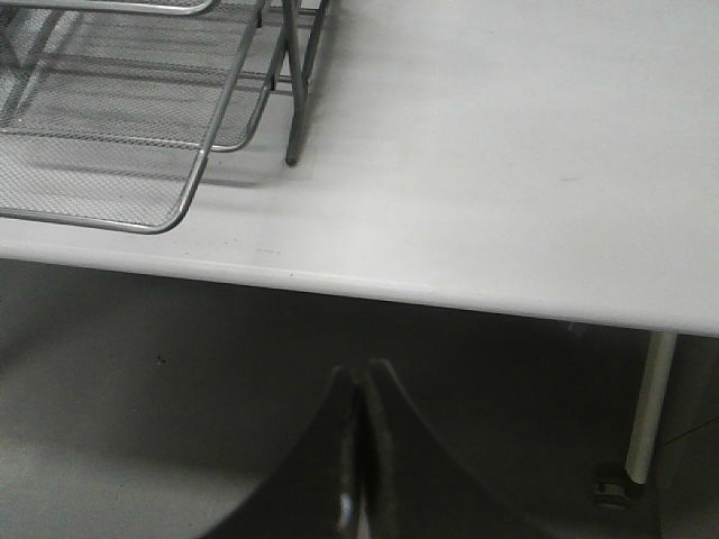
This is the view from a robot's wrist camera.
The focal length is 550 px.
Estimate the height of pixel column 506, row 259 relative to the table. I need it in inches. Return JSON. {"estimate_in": 0.0}
